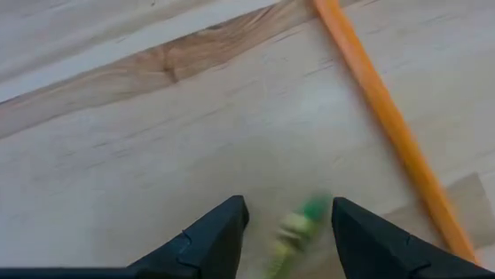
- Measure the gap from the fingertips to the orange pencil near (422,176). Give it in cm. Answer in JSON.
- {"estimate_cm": 4.8}
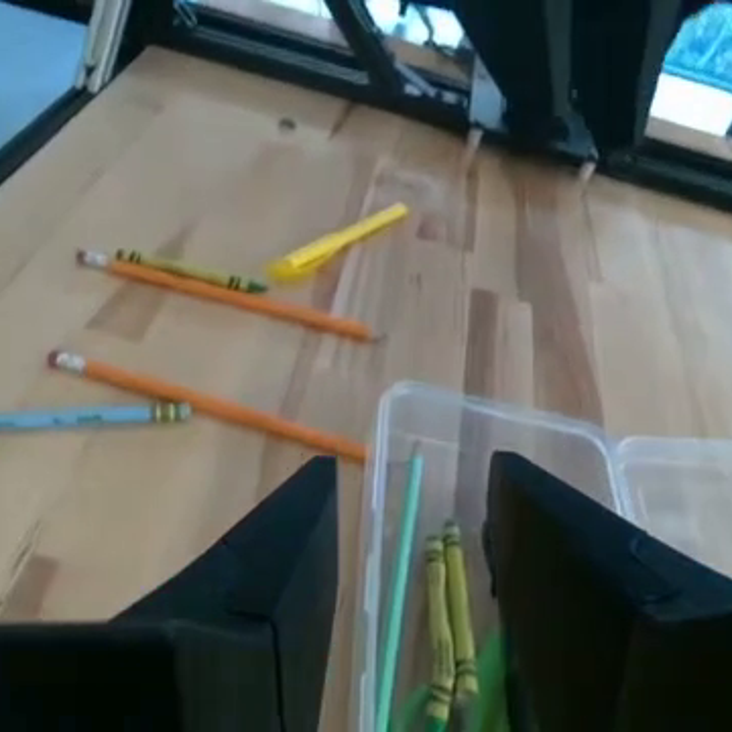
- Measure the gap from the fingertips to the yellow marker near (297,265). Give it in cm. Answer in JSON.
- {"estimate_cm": 32.5}
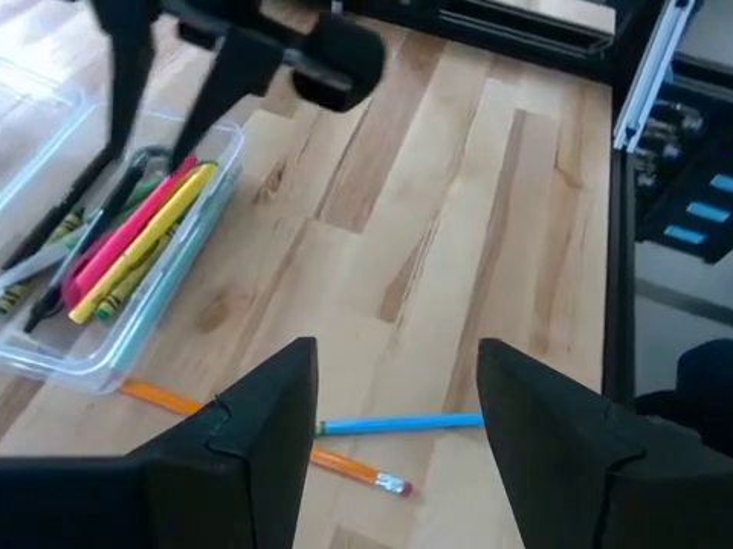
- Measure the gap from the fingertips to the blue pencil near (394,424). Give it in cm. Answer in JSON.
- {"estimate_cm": 18.5}
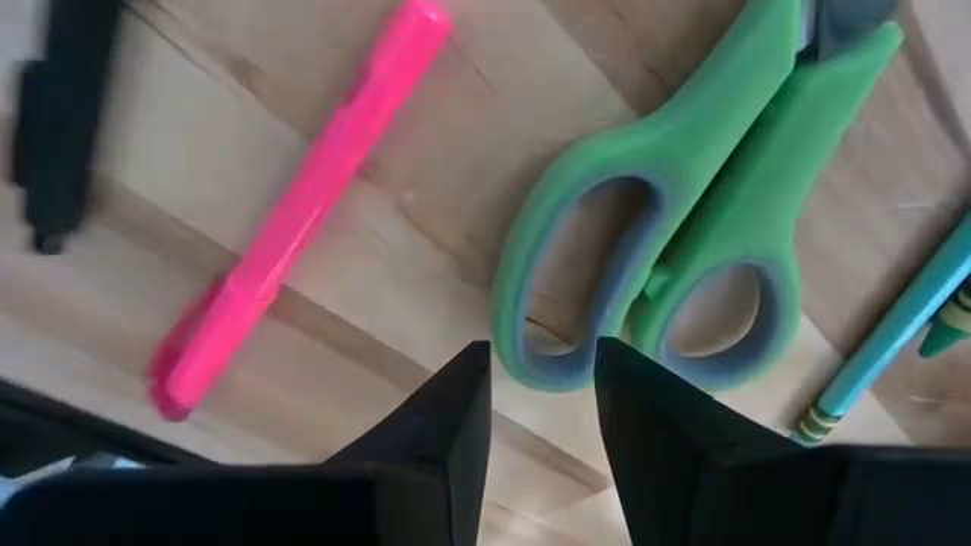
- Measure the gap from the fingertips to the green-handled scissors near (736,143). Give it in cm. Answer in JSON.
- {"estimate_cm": 5.8}
